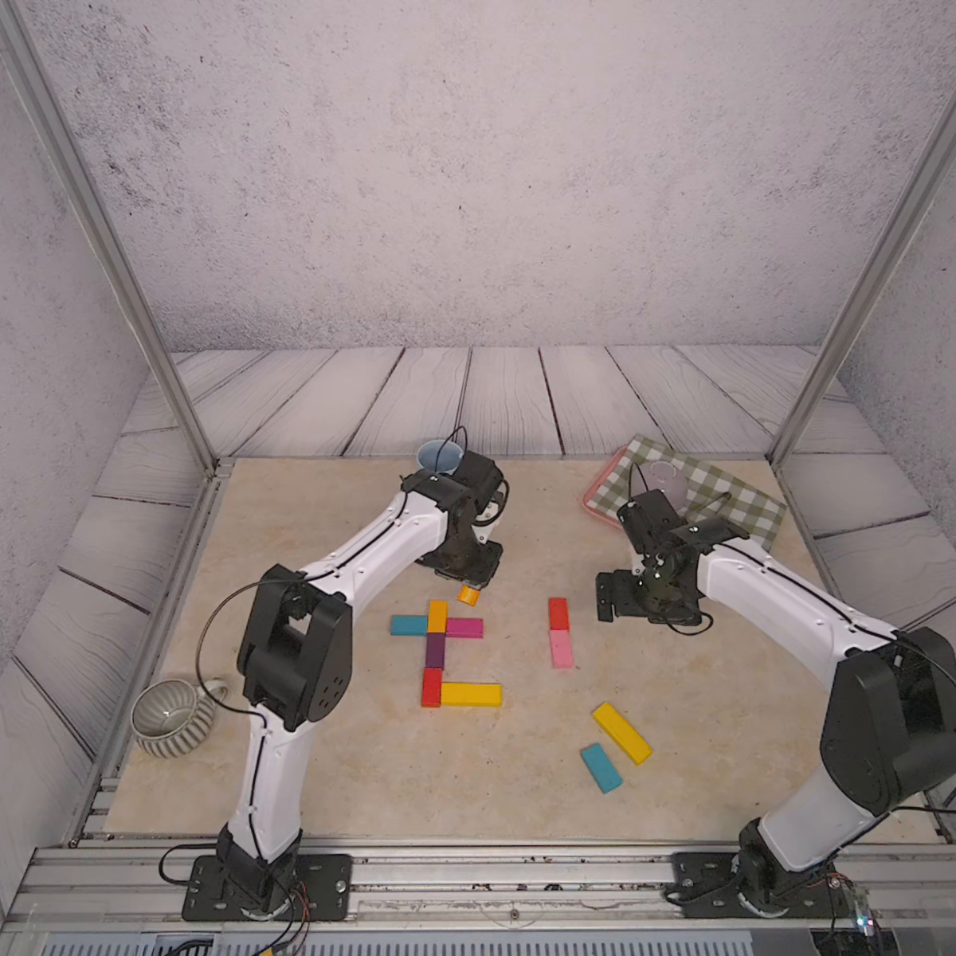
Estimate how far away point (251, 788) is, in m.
0.606
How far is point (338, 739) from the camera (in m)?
0.875
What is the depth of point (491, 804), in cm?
81.5
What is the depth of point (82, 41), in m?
0.742
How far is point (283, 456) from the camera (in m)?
1.260
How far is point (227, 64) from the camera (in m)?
0.762
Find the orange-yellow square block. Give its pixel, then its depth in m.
(437, 606), 1.005 m
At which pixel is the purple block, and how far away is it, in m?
(435, 641), 0.962 m
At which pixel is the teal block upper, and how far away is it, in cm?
(401, 624), 98.1 cm
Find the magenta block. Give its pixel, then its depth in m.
(458, 628), 0.984 m
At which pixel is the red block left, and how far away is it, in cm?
(431, 678), 93.3 cm
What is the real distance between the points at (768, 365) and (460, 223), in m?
0.625
